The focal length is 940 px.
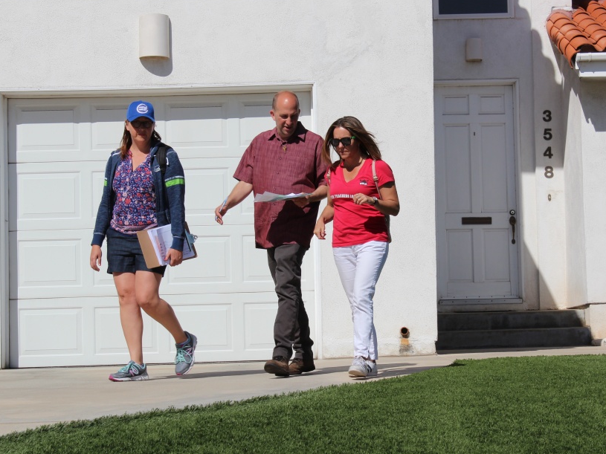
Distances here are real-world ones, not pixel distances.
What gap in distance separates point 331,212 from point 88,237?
10.6ft

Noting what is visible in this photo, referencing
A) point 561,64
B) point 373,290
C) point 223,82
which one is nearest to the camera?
point 373,290

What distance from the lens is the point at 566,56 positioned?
954cm

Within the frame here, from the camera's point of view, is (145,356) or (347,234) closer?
(347,234)

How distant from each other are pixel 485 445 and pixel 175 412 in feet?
5.69

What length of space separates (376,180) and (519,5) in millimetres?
5420

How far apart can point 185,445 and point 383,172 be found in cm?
259

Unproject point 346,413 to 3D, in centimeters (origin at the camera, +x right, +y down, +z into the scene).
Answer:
(23, 96, 485)

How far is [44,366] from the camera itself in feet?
28.7

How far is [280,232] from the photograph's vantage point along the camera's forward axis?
6.52 meters

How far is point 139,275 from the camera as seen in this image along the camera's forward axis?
6590 mm

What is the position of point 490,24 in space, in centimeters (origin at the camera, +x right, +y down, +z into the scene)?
(215, -232, 1073)

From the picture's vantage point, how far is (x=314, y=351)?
8562mm

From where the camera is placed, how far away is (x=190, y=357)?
6.93 m

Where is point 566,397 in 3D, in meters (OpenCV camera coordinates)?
(1.45, 0.95, 5.18)

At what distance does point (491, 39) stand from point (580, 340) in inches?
140

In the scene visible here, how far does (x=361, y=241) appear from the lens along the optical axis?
627 centimetres

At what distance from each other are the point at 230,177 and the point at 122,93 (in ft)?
4.14

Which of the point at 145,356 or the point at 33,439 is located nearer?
the point at 33,439

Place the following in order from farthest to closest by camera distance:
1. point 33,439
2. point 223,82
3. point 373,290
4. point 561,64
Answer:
point 561,64, point 223,82, point 373,290, point 33,439

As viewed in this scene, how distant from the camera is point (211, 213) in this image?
29.0ft

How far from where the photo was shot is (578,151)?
32.3 ft

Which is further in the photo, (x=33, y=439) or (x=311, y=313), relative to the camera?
(x=311, y=313)
